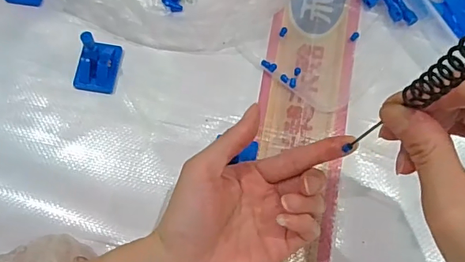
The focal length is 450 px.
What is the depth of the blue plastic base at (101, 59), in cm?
36.7
